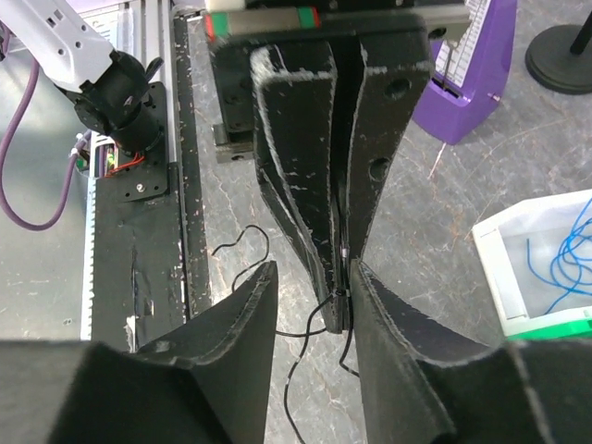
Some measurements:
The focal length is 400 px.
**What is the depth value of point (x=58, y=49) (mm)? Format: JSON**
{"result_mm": 402}

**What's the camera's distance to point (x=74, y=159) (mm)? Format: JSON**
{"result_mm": 584}

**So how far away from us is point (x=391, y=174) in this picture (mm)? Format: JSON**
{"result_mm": 506}

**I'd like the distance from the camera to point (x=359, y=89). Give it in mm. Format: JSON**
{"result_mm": 112}

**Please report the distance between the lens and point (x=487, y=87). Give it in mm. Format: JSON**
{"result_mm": 464}

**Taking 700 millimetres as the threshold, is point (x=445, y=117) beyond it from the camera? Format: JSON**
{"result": false}

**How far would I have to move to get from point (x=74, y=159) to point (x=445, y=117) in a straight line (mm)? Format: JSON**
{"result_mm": 511}

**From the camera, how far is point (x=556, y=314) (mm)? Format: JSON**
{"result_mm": 343}

